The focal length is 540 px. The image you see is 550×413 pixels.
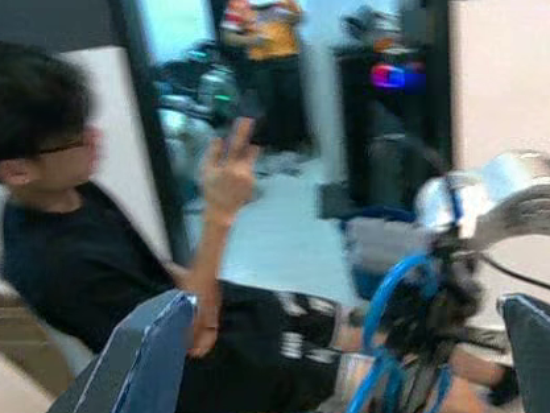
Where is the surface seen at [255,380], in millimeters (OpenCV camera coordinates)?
(-33, 293, 916)

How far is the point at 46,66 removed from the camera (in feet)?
2.423

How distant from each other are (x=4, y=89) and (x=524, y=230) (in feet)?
2.105

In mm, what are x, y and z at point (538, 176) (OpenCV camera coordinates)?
(189, -22, 377)

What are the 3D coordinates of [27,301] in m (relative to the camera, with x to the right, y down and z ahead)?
(-0.358, 0.137, 0.803)

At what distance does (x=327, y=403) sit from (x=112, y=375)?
906 mm

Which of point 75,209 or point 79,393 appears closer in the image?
point 79,393

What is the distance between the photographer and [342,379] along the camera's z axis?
911mm

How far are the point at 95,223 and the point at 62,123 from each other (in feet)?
0.595

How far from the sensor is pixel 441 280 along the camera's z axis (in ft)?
1.173

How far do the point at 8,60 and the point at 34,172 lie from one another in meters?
0.153

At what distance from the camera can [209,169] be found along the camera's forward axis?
0.835m

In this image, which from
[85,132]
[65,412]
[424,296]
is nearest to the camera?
[65,412]

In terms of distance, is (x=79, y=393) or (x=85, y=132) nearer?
(x=79, y=393)

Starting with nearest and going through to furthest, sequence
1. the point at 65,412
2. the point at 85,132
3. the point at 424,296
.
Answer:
the point at 65,412 → the point at 424,296 → the point at 85,132

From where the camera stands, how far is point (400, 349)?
1.178 ft

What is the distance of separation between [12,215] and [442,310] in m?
0.702

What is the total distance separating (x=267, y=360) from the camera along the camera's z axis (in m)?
0.920

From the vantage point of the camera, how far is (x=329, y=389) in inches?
36.11

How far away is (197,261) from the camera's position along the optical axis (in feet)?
2.866

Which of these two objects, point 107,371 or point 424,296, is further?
point 424,296

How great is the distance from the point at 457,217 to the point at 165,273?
0.663 metres

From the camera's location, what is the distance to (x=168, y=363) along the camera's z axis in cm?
9.6
